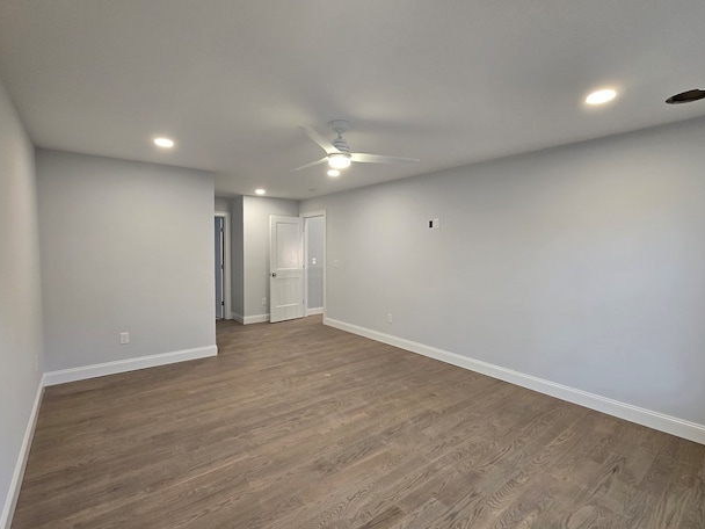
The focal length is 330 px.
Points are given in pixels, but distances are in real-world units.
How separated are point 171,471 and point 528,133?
380 cm

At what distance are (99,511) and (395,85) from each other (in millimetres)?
3005

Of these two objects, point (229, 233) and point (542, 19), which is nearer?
point (542, 19)

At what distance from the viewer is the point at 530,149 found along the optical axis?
3405 millimetres

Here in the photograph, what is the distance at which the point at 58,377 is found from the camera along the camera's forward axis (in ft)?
11.5

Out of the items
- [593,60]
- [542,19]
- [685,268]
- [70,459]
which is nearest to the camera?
[542,19]

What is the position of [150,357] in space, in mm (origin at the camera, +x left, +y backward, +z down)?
(2479, -4038, 1139)

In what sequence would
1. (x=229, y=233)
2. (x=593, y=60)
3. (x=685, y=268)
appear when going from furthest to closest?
(x=229, y=233) → (x=685, y=268) → (x=593, y=60)

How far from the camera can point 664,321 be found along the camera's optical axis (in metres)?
2.78

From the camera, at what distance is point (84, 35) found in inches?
60.9

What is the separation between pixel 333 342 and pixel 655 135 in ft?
14.2

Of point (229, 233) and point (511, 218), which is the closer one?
point (511, 218)

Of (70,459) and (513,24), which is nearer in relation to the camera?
(513,24)

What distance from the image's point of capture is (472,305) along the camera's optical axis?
13.5 feet

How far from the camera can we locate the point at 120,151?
3457 mm

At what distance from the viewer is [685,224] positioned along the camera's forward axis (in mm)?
2669

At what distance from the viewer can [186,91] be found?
6.93 ft

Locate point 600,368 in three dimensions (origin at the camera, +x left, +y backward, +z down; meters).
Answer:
(-2.27, -3.13, 0.95)

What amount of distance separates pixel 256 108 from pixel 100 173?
8.22ft

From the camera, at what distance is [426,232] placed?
4615 millimetres

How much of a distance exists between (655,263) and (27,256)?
5.13 metres

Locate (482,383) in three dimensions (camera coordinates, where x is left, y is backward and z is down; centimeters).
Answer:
(-143, -373, 131)

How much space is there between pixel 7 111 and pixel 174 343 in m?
2.92
